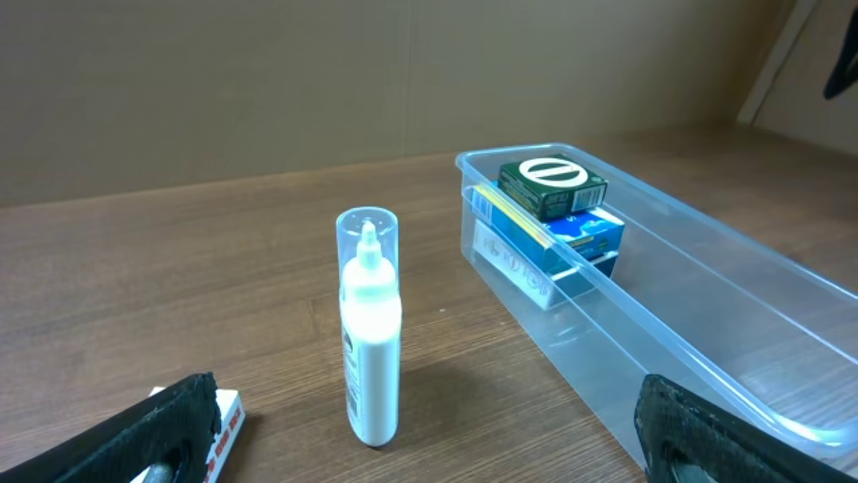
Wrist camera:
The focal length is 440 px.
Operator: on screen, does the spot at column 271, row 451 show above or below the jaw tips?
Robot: Below.
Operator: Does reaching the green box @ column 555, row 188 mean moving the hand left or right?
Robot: Right.
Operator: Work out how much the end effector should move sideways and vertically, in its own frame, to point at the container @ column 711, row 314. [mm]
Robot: Right: 215 millimeters and down: 121 millimeters.
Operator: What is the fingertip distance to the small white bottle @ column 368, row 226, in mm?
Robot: Roughly 118 millimeters.
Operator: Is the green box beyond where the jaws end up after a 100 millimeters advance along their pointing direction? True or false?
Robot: True.
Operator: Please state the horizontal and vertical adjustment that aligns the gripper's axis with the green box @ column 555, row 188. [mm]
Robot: Right: 98 millimeters and down: 38 millimeters.
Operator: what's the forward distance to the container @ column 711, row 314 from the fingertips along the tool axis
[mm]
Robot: Roughly 200 millimeters.
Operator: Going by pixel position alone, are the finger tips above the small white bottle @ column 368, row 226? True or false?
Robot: False.
